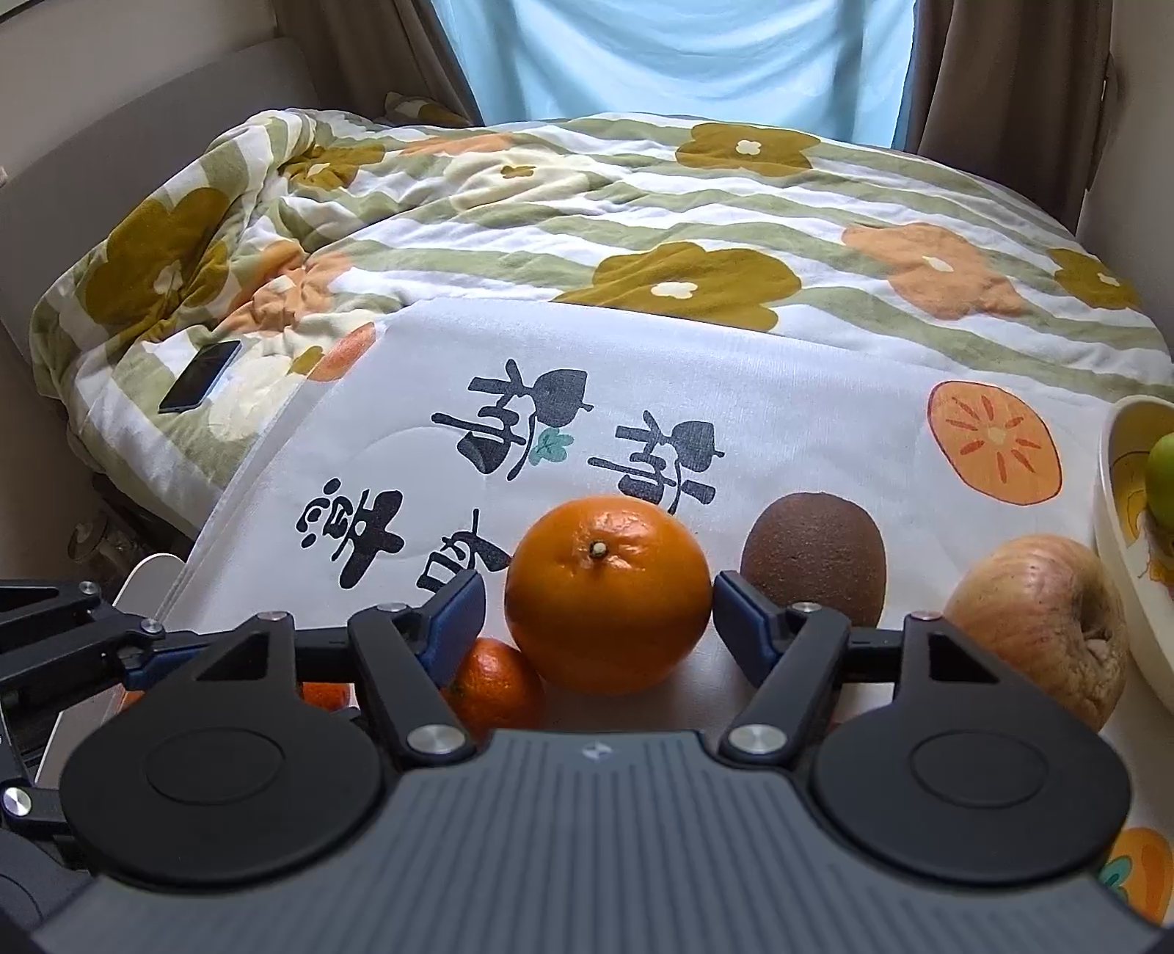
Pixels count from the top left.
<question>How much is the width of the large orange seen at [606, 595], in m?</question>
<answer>Probably around 0.049 metres.</answer>
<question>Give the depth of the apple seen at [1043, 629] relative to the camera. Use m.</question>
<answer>0.098 metres from the camera.</answer>
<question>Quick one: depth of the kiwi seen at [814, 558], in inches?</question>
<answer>Roughly 5.9 inches from the viewpoint.</answer>
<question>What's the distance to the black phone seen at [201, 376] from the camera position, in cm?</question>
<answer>58.8 centimetres, roughly.</answer>
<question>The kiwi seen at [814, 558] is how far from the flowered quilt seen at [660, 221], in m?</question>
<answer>0.703 metres or so.</answer>
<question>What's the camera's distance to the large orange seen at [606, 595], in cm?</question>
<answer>It's about 11.5 centimetres away.</answer>
